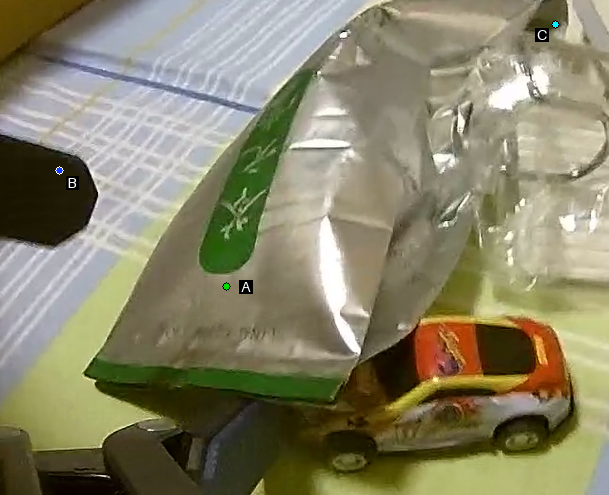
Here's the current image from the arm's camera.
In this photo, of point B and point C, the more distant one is point C.
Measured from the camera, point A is 16.4 cm away.
